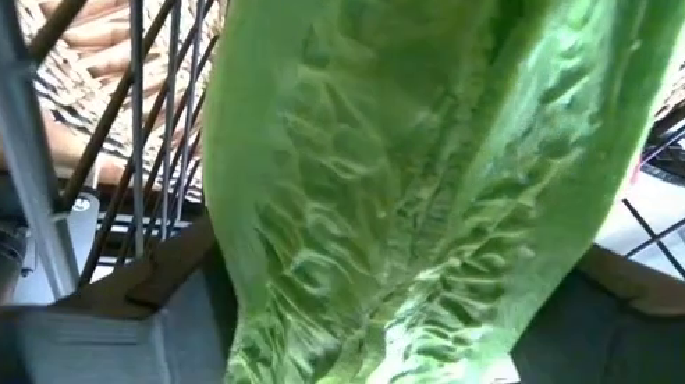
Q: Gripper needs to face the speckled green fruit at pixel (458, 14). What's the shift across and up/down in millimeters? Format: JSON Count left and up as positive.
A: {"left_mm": -6, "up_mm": 50}
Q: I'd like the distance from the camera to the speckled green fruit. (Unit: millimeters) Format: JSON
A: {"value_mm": 55}
